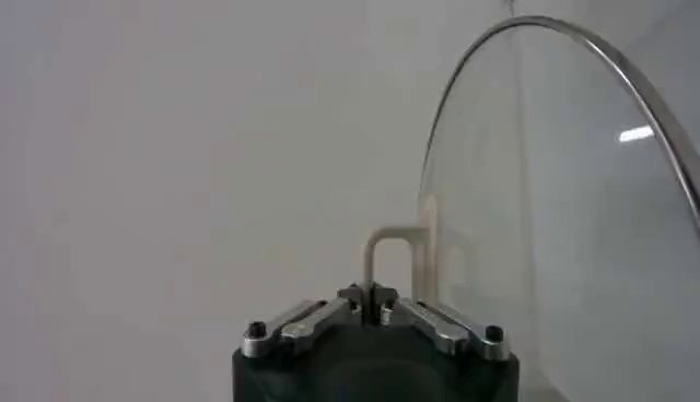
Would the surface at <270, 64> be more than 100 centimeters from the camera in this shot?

no

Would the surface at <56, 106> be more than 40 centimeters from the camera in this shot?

yes

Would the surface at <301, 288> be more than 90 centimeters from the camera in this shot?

no

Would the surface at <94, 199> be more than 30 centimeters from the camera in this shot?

yes

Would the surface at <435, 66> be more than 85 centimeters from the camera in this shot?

no

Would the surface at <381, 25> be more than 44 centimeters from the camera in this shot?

yes

